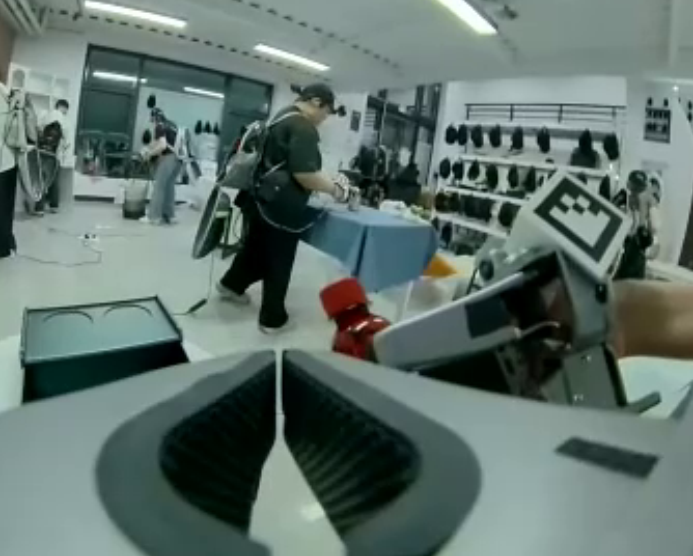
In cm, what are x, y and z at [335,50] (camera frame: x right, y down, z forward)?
(-3.2, -320.3, 374.1)

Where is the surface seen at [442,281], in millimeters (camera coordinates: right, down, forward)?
(863, 43, 2889)

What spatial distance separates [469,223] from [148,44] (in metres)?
4.966

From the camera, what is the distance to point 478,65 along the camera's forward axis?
11.818ft

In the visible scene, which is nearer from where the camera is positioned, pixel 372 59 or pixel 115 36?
pixel 115 36

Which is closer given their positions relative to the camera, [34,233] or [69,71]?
[34,233]

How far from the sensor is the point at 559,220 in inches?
7.33

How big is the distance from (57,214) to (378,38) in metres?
4.633

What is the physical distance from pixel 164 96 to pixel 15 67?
208.6cm

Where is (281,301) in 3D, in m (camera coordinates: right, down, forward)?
(-0.373, 0.146, 1.829)

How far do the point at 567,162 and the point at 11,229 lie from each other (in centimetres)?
504.9

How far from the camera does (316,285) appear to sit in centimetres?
276.0

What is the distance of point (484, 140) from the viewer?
345.4 centimetres

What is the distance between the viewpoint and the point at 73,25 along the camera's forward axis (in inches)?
87.80

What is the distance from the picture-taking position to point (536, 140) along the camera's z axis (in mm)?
3012

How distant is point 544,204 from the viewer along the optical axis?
0.633 feet

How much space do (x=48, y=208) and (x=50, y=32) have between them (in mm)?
2505

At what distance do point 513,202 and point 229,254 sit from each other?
120.72 inches

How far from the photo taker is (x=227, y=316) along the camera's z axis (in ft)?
6.371

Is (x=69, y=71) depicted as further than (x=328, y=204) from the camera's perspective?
Yes

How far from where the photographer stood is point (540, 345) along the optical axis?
0.620 ft
